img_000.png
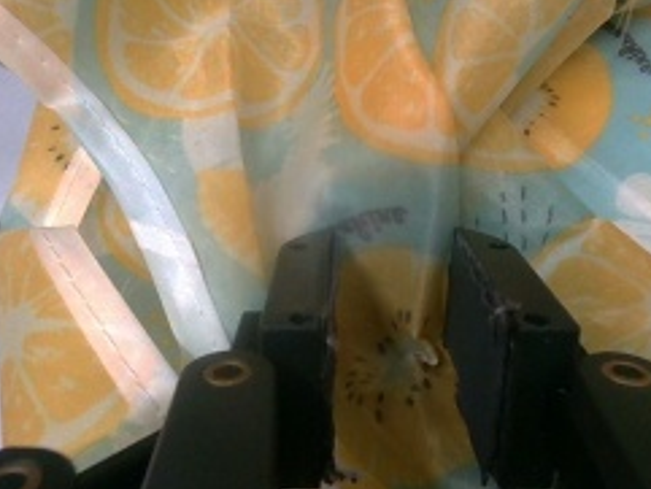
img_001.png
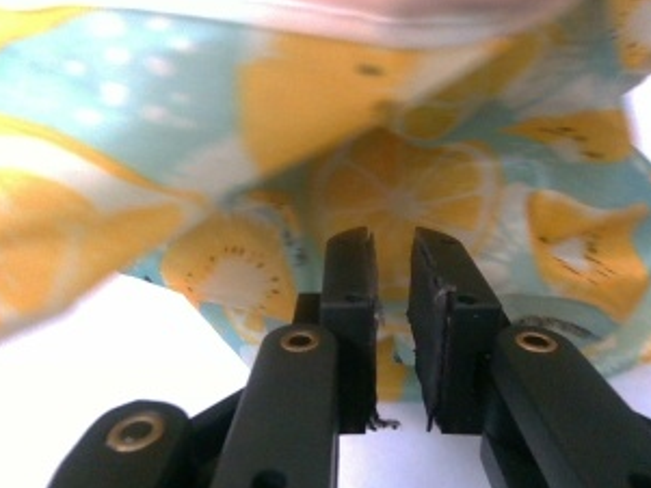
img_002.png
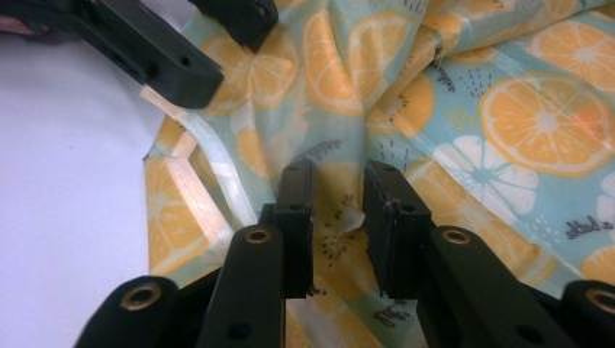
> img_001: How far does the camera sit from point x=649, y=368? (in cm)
15.8 cm
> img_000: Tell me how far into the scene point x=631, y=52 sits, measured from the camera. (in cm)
13.3 cm
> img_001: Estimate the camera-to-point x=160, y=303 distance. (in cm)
20.7 cm
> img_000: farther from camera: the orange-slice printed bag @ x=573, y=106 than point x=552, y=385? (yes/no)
Yes
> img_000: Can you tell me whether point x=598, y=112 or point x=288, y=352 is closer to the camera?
Point x=288, y=352
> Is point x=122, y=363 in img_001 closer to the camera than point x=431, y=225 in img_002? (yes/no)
No
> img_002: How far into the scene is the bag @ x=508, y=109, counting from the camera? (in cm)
13.7 cm
